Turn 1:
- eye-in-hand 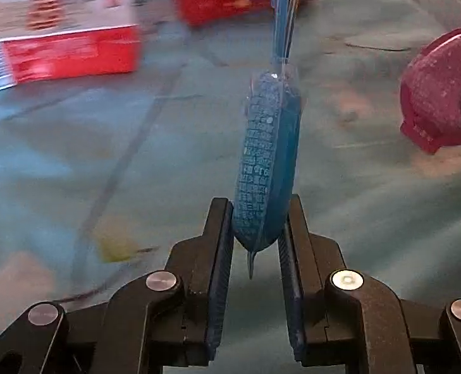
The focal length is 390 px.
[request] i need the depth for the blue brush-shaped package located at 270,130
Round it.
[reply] ~9 centimeters.
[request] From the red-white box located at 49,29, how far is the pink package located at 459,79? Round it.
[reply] ~18 centimeters.
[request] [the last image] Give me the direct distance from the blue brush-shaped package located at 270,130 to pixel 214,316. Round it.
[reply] ~5 centimeters.
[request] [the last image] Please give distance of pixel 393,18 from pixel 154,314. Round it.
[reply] ~24 centimeters.
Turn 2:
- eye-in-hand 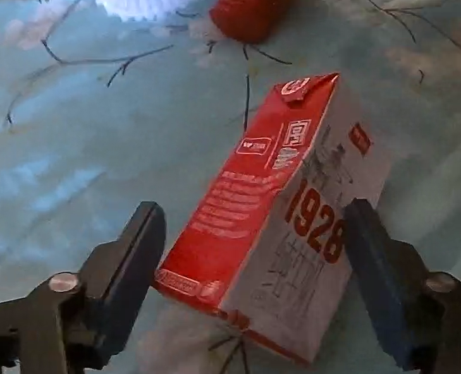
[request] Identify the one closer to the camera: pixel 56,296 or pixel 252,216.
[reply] Pixel 56,296.
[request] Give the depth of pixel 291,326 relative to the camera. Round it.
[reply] ~11 centimeters.
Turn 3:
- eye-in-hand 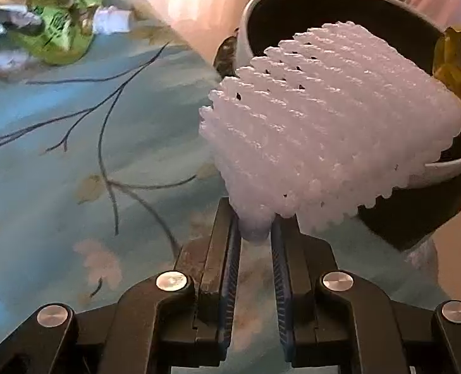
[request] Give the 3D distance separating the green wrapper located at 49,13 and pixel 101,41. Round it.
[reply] ~4 centimeters.
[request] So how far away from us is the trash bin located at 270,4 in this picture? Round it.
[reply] ~27 centimeters.
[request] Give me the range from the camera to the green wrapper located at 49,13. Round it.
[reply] ~22 centimeters.
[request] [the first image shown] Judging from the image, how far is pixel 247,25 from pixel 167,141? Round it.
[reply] ~9 centimeters.
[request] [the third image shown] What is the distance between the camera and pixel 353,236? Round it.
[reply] ~20 centimeters.
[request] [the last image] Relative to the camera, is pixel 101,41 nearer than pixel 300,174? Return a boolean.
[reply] False
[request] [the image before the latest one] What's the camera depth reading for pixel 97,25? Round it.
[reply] ~22 centimeters.
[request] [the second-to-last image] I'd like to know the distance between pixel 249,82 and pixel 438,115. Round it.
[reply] ~9 centimeters.
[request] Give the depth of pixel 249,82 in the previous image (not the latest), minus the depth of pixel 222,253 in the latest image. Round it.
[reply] 9 centimeters.
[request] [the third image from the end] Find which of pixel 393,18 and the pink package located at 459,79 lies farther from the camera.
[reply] Pixel 393,18.
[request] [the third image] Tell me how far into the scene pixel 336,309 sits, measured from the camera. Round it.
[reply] ~8 centimeters.
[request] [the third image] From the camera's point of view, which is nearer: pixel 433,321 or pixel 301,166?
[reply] Pixel 433,321.
